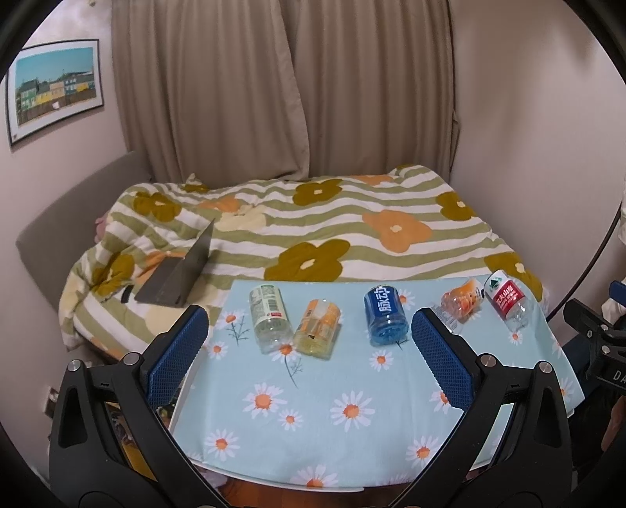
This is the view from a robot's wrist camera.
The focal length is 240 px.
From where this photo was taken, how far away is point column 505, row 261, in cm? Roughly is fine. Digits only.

58

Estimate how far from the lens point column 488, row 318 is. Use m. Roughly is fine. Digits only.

0.37

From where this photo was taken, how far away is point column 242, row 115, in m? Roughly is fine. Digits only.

1.25

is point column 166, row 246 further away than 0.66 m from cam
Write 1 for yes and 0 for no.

1

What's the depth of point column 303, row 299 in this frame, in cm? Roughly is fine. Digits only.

47

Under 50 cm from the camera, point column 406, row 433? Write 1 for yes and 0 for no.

1

